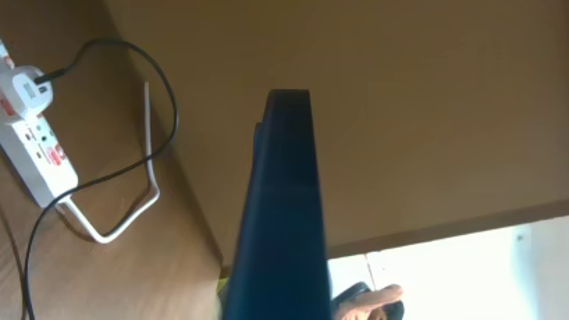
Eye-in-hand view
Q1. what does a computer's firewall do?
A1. filters network traffic to block unwanted connections

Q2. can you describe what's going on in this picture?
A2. a white power strip with a plug in it sits on a brown surface at the left, with a black cable and a white cord trailing from that area. a dark blue gripper finger sticks up in the middle in front of a plain brown surface. part of a person's hand shows at the bottom, next to a very bright area.

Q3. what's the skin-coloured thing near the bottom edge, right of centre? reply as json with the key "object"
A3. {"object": "hand"}

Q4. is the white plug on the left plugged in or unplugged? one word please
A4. plugged

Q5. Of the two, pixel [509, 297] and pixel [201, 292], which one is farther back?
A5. pixel [509, 297]

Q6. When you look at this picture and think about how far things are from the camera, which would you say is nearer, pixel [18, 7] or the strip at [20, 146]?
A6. strip at [20, 146]

